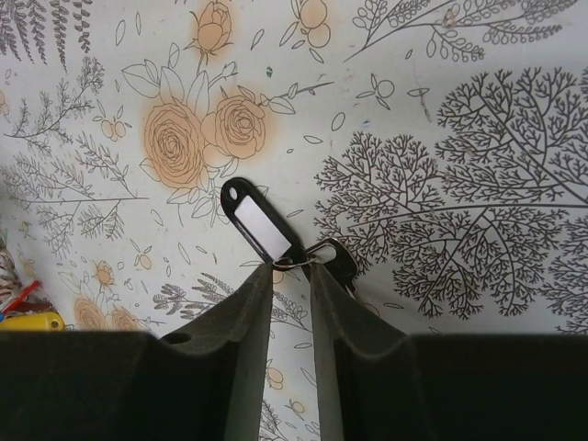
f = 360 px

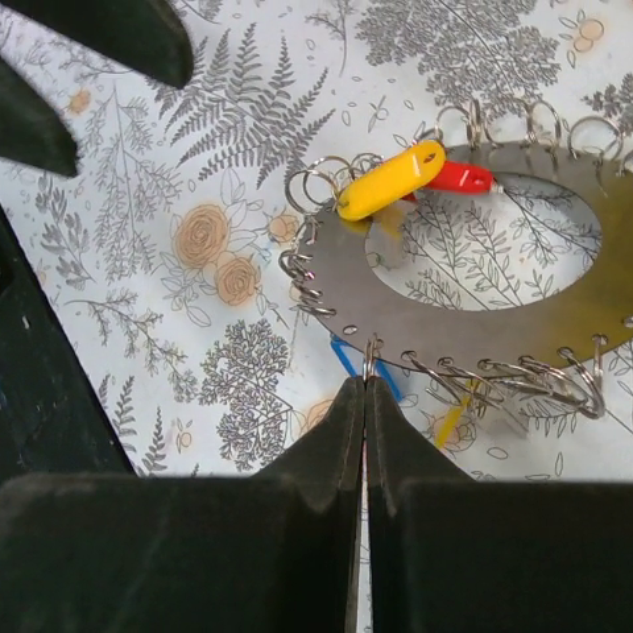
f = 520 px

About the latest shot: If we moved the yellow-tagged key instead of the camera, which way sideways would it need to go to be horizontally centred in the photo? Left.
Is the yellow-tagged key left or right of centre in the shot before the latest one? Left.
